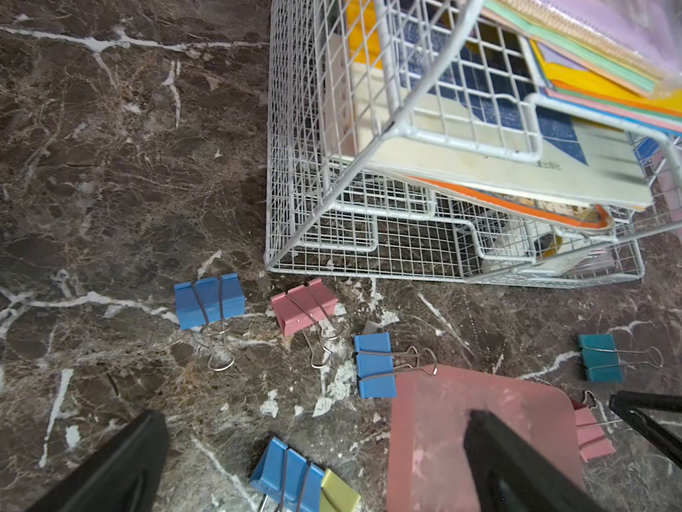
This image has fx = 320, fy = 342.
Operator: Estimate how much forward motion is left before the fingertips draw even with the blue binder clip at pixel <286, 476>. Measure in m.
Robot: About 0.07 metres along the axis.
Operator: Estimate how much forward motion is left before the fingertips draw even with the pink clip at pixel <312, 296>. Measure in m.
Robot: About 0.17 metres along the axis.
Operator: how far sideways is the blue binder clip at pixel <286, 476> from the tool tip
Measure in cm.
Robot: Maybe 2 centimetres left.
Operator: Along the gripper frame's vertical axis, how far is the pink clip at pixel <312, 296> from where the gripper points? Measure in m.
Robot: Move the gripper 0.07 metres down.
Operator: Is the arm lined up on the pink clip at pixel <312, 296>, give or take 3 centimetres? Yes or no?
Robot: No.
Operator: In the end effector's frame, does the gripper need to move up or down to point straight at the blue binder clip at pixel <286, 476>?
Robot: Move down.
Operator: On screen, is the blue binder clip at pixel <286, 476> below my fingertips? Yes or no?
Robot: Yes.
